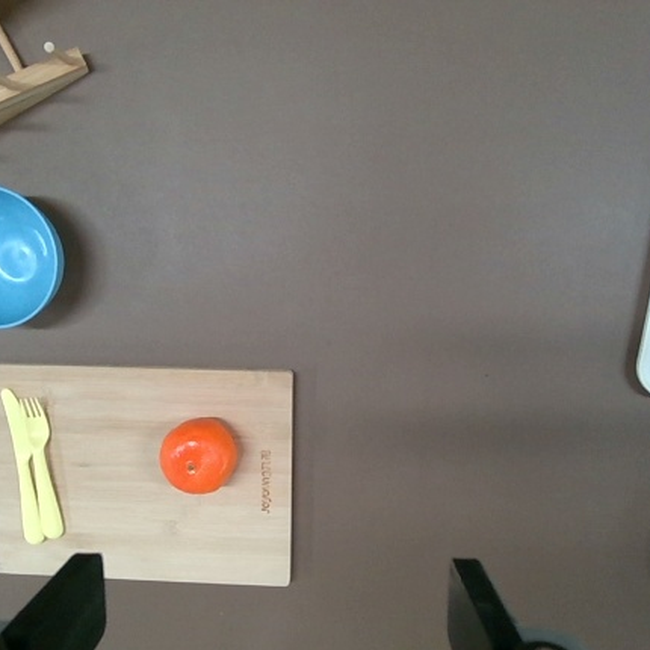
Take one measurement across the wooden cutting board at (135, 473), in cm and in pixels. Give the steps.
True span: about 23.7 cm
Edges: (133, 578), (138, 368)
Span in pixels = sqrt((138 - 133)^2 + (578 - 368)^2) = 210 px
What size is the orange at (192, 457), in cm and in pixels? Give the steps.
True span: about 7.4 cm
Edges: (161, 468), (234, 444)
Span in pixels = sqrt((234 - 161)^2 + (468 - 444)^2) = 77 px
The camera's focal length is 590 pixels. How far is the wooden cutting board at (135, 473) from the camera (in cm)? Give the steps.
Distance = focal length * true span / span in pixels = 590 * 23.7 / 210 = 66.6 cm
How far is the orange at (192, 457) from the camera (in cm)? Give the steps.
Distance = focal length * true span / span in pixels = 590 * 7.4 / 77 = 56.7 cm
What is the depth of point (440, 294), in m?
0.596
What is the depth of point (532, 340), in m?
0.600
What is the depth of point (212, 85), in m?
0.570
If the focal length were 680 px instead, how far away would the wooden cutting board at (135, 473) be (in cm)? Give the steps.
Distance = focal length * true span / span in pixels = 680 * 23.7 / 210 = 76.7 cm
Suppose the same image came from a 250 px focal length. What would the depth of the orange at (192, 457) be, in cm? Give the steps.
Distance = focal length * true span / span in pixels = 250 * 7.4 / 77 = 24.0 cm
